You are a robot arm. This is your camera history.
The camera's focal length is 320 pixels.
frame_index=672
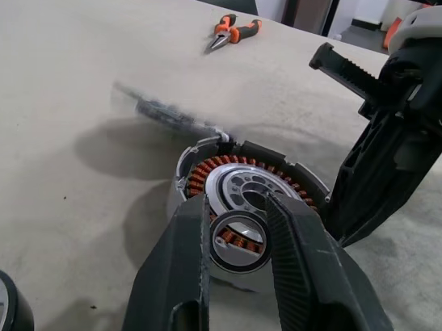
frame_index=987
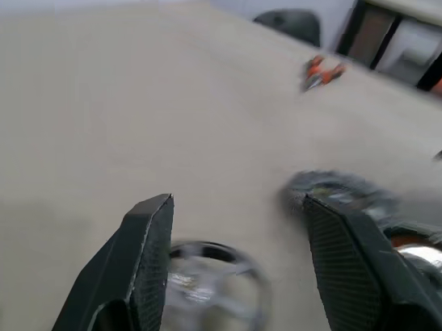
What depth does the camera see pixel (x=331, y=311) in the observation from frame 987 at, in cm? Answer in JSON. {"value_cm": 8.1}
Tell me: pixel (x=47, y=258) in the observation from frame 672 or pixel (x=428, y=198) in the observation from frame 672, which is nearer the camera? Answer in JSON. {"value": "pixel (x=47, y=258) in the observation from frame 672"}
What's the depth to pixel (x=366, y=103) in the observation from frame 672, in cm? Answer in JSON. {"value_cm": 18.3}
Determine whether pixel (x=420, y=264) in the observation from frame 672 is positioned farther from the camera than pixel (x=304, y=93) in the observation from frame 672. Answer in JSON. {"value": false}
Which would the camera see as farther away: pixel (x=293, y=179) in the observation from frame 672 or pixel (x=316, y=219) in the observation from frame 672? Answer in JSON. {"value": "pixel (x=293, y=179) in the observation from frame 672"}
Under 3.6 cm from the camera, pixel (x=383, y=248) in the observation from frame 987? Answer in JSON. {"value": false}
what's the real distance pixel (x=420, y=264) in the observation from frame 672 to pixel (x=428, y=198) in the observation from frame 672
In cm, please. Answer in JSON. {"value_cm": 7.5}
